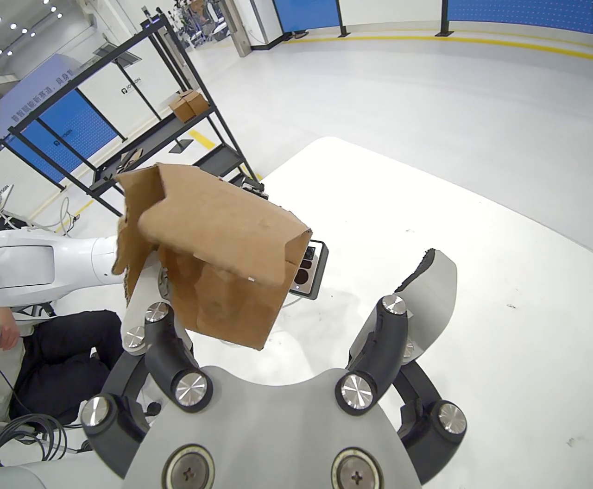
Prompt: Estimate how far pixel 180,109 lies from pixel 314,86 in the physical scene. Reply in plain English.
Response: A string stretched from pixel 314,86 to pixel 180,109 would measure 69.6 inches.

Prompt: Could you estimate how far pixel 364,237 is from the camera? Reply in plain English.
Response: In this image, the depth of pixel 364,237 is roughly 16.5 inches.

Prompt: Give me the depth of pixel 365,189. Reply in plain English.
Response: Measured from the camera, pixel 365,189 is 19.0 inches away.

